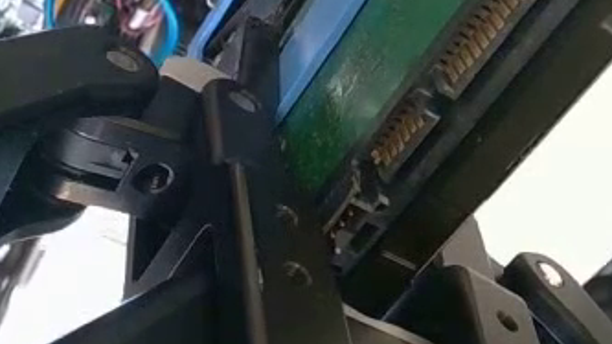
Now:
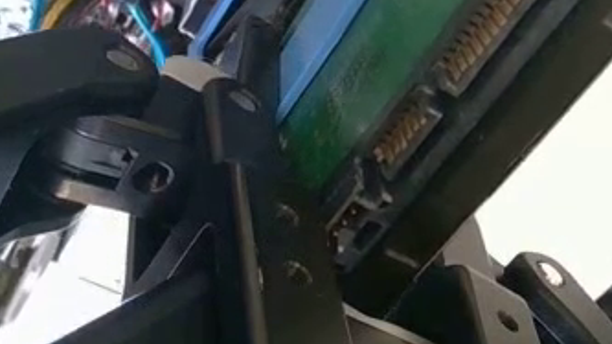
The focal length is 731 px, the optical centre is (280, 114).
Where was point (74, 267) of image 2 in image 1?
[90, 222]
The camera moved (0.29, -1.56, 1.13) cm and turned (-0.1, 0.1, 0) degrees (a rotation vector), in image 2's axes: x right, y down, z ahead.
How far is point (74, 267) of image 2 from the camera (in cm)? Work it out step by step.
Match in image 1: (90, 222)
Lens distortion: small
Without the rotation = (90, 222) rotated by (0.1, -0.1, 0) degrees = (89, 221)
Parallax in y = 221 − 267 = -46 px
Pixels from centre = 221 − 114 = 107 px
Depth = (focal length × move down − pixels from centre × move ahead) ÷ parallax = (731 × (-1.56) − 107 × 1.13) ÷ (-46) = (-1140.36 − 120.91) ÷ (-46) = -1261.27 ÷ (-46) = 27.4 cm
